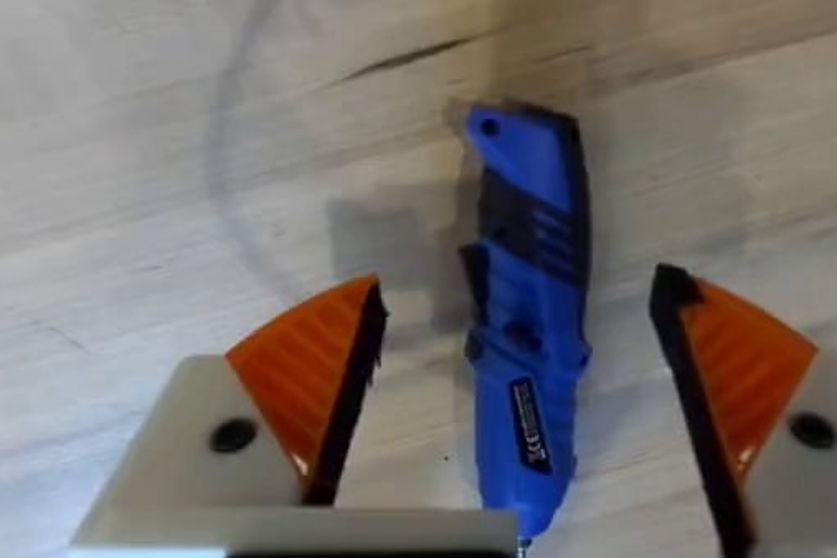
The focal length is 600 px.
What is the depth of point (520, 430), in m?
0.254
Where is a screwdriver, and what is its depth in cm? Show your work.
Location: (525, 331)
Edge pixels: (472, 328), (583, 328)
Size in the image = 583 − 472 = 111 px
Actual size ≈ 4.6 cm
Depth = focal length × actual size ÷ size in the image = 600 × 4.6 ÷ 111 = 24.9 cm
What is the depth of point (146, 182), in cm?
24.0
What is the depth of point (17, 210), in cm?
23.7
